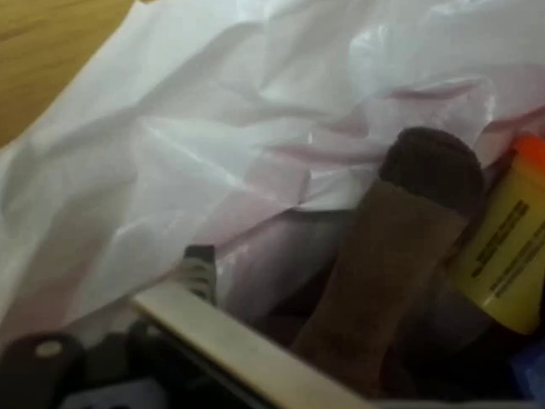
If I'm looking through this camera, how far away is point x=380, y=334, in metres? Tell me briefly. Looks like 0.171 m.
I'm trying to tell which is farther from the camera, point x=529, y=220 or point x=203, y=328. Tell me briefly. It would be point x=529, y=220.
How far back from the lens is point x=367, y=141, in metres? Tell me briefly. 0.187 m, roughly.
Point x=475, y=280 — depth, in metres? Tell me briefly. Roughly 0.186 m from the viewpoint.
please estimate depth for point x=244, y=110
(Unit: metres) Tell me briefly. Depth: 0.179 m.
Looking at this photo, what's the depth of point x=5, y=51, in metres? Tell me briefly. It's 0.185 m away.
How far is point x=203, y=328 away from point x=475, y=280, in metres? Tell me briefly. 0.109 m
